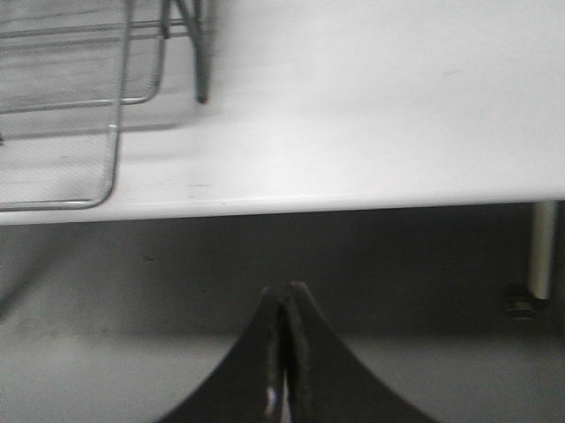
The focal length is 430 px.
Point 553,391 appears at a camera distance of 91.2 centimetres.
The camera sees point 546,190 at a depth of 36.1 centimetres.
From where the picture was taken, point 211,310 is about 111.5 centimetres away.
